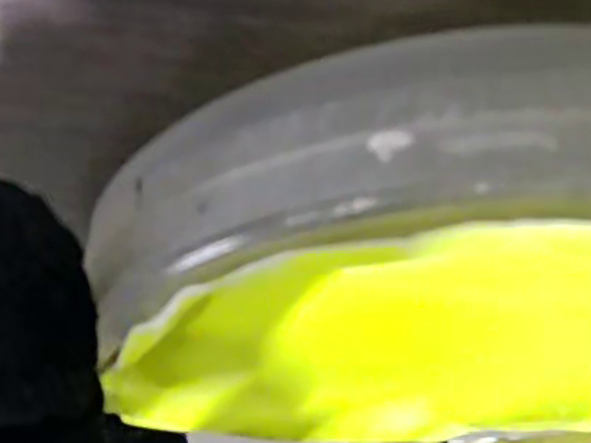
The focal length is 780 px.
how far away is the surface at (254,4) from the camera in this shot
7.6cm.
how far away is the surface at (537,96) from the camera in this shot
7.5cm.
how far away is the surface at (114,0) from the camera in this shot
7.3cm.
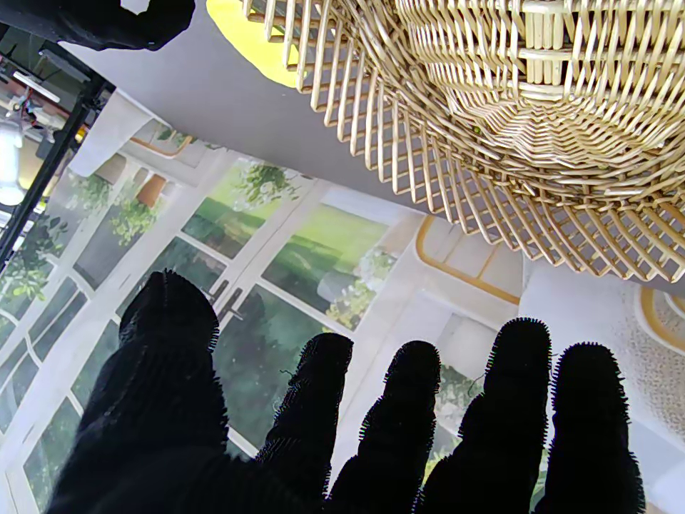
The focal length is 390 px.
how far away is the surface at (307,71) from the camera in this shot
21.9cm.
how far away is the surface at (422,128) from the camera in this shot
27.4cm.
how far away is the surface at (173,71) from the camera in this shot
59.8cm.
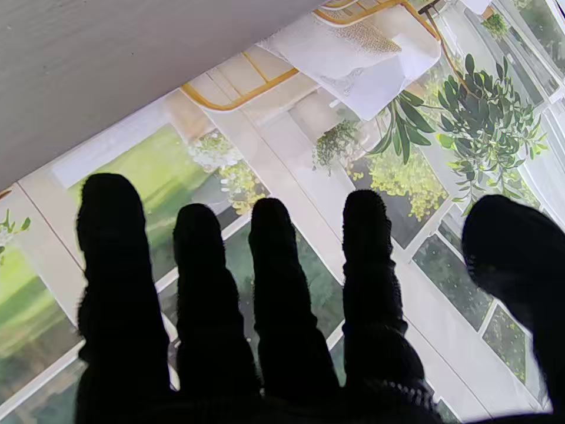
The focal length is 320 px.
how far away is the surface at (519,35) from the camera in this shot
94.0cm.
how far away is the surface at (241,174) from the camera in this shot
48.4cm.
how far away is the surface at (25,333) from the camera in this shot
38.3cm.
